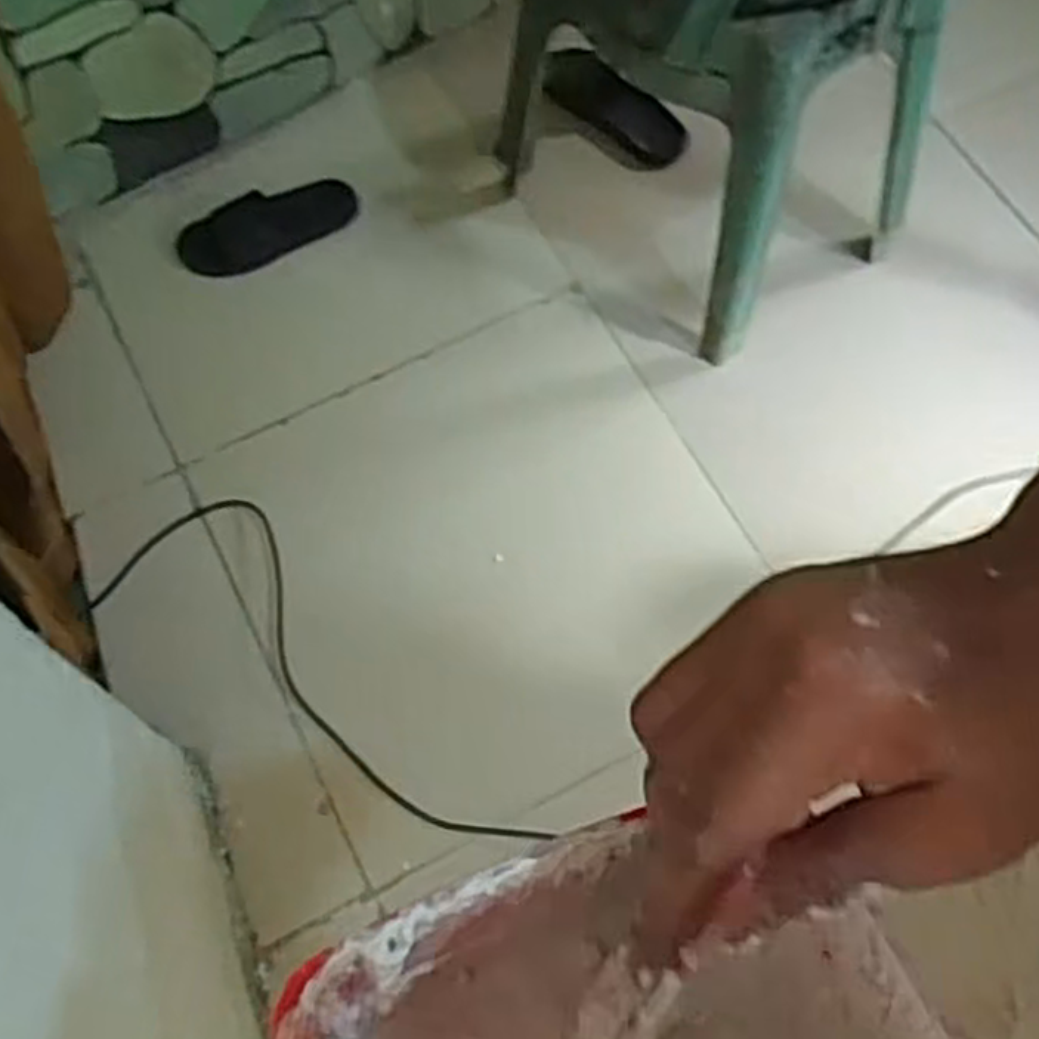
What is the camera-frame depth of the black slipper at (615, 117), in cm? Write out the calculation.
Edge pixels: (548, 58), (680, 156)
Real size parallel to the image plane ≈ 24.2 cm
Size in the image = √((680 − 548)² + (156 − 58)²) = 164 px
Focal length ≈ 1150 px
Depth = focal length × real size ÷ size in the image = 1150 × 24.2 ÷ 164 = 169.7 cm
